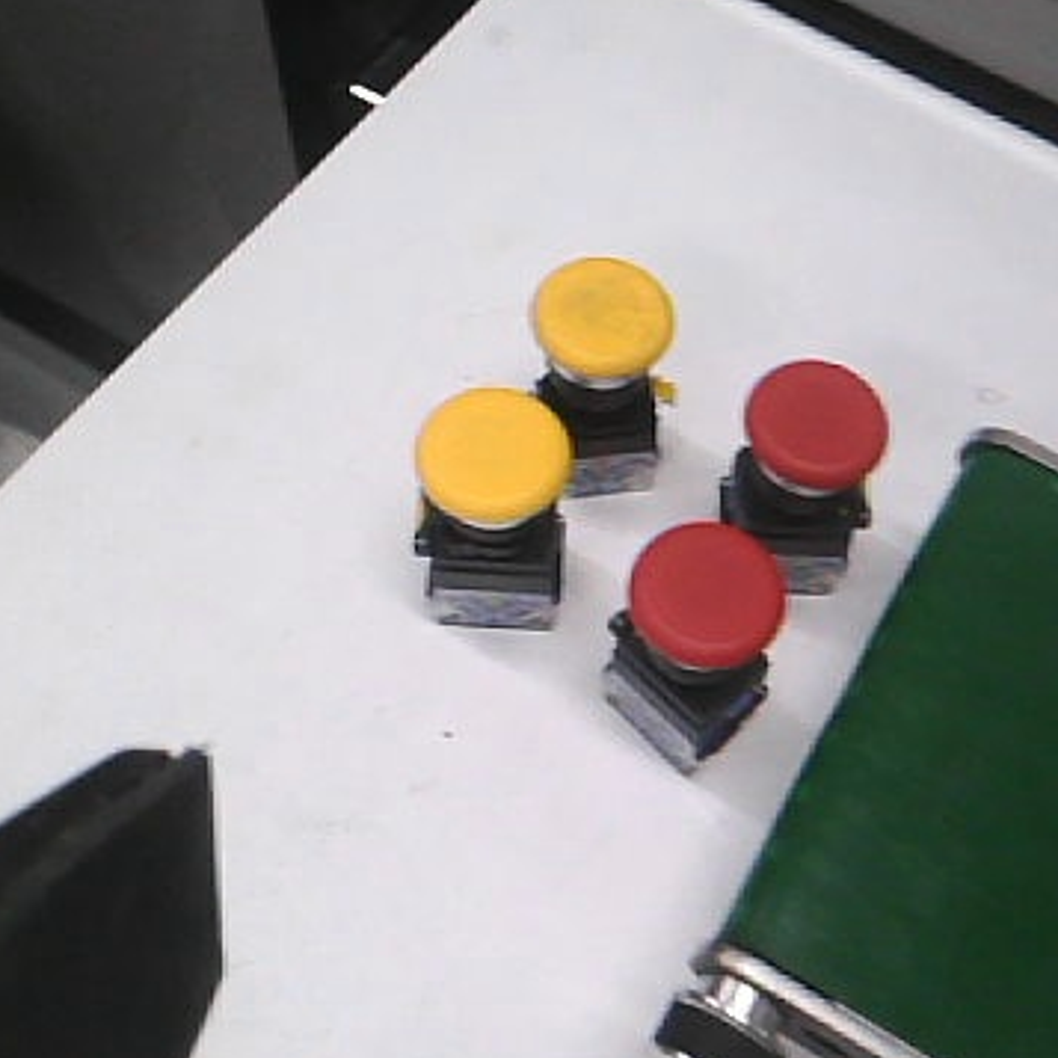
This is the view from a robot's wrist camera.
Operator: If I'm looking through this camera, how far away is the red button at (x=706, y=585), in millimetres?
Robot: Close to 345 mm.
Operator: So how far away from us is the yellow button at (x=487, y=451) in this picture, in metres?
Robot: Around 0.353 m.
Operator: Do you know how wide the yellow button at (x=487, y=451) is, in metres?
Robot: 0.037 m
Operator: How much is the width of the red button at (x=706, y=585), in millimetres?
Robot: About 37 mm across.
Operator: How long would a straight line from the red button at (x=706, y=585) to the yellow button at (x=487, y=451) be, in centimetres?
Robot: About 6.3 cm, straight-line.
